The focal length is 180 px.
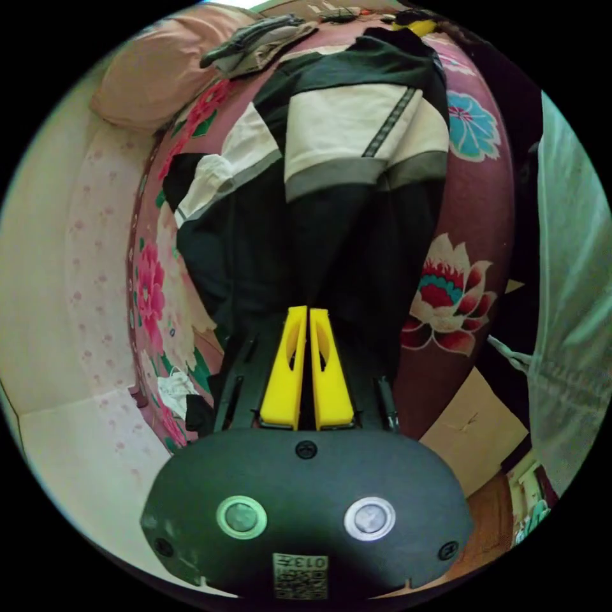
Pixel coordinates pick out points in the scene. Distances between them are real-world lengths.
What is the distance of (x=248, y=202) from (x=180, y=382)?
729 mm

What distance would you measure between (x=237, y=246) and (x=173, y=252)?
44.7 cm

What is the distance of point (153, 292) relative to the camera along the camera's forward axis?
0.735 metres

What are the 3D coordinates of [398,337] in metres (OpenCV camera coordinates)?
(0.130, 0.037, 0.239)

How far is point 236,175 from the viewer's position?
31.6cm

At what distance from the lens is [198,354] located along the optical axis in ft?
1.740

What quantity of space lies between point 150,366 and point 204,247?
1.298 m

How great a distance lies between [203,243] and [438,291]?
46.3 cm

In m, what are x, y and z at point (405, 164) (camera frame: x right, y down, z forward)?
(0.125, -0.189, 0.165)

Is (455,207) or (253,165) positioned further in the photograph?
(253,165)

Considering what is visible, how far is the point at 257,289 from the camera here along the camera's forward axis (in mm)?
320

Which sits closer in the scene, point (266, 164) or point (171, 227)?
point (266, 164)

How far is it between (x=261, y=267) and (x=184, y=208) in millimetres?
464

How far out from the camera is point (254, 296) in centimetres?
32.2

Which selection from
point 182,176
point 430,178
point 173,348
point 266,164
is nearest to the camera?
point 430,178

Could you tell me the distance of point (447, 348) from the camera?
0.213m

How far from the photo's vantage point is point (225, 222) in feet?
1.121

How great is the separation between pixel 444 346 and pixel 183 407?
91.3 centimetres

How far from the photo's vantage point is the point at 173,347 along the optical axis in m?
0.653

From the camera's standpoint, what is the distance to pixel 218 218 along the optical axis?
35.3 centimetres

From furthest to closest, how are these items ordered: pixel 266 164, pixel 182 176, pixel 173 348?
pixel 173 348
pixel 182 176
pixel 266 164

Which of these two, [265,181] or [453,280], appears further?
[265,181]

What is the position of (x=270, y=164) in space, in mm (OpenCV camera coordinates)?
(-77, -298, 290)
